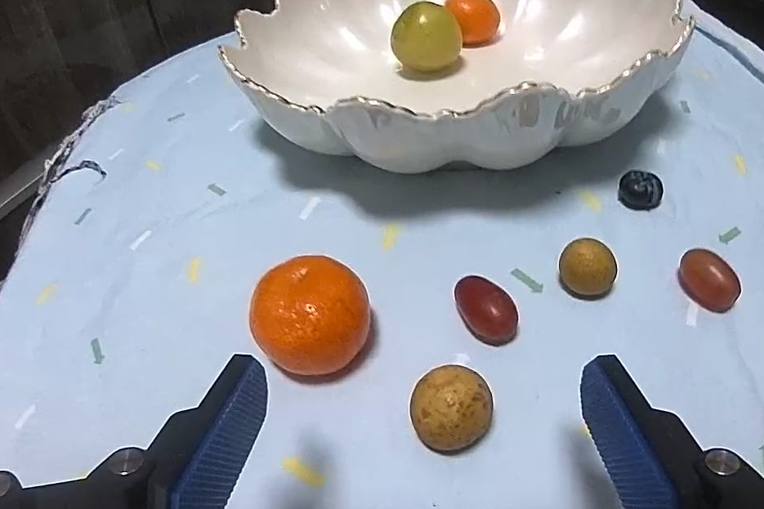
**Moving the white scalloped ceramic bowl @ (581, 51) horizontally to reach the green fruit @ (426, 33): right or left?
a. right
b. left**
b.

**Is the green fruit @ (426, 33) too wide for a 2 cm grip?
a. No
b. Yes**
b.

